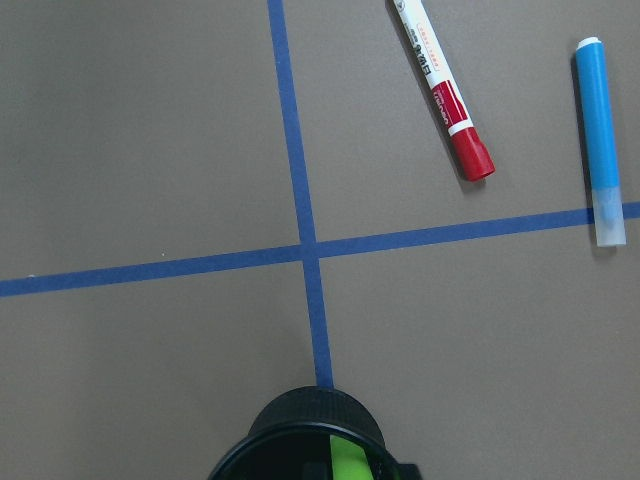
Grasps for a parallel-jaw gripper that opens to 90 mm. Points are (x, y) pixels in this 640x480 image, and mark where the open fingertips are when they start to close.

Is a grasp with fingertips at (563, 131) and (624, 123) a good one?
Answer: Yes

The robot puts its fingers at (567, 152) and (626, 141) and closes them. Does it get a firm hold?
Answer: Yes

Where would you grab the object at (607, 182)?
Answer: [[570, 138], [621, 142]]

